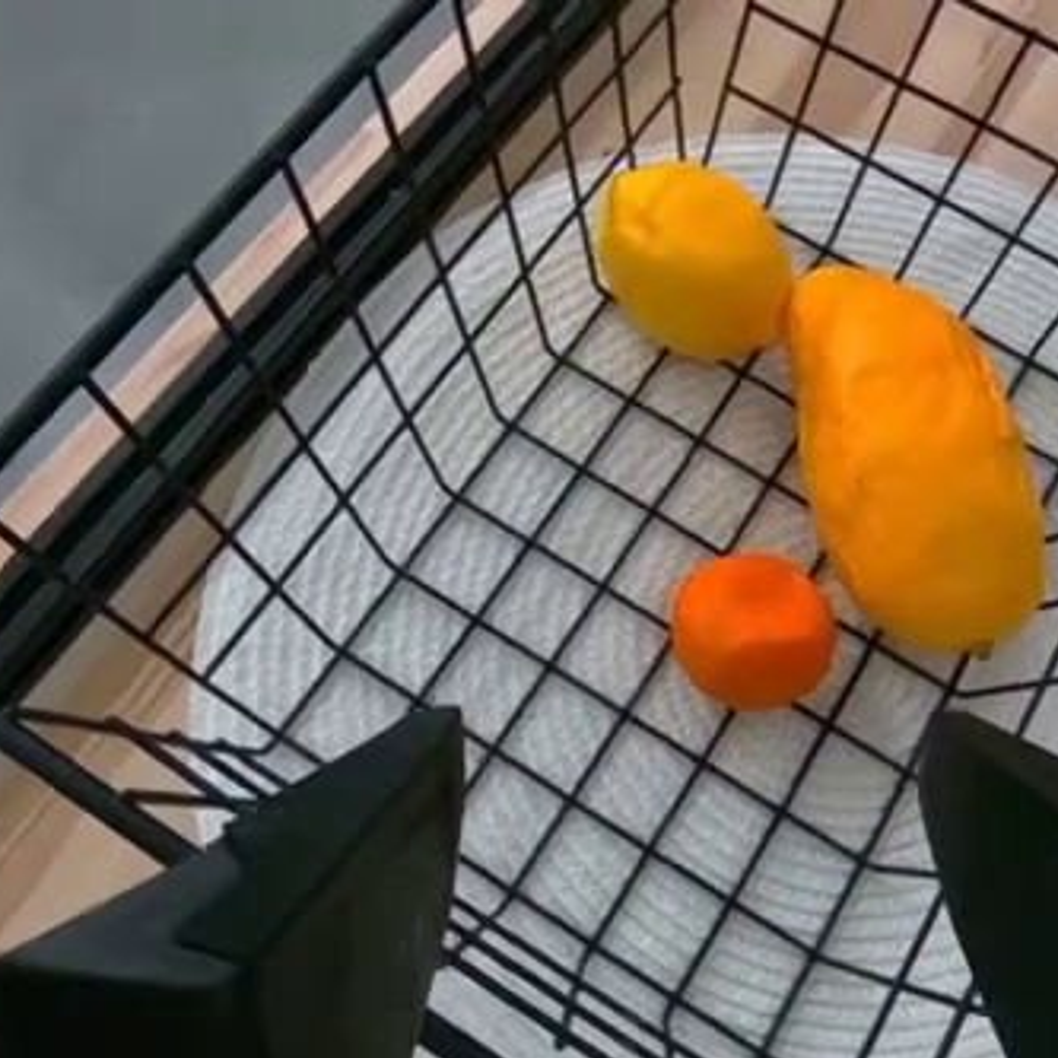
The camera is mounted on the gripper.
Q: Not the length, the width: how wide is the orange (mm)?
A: 43 millimetres
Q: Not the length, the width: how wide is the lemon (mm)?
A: 58 millimetres
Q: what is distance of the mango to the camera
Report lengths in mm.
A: 262 millimetres
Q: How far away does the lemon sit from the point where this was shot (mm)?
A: 298 millimetres
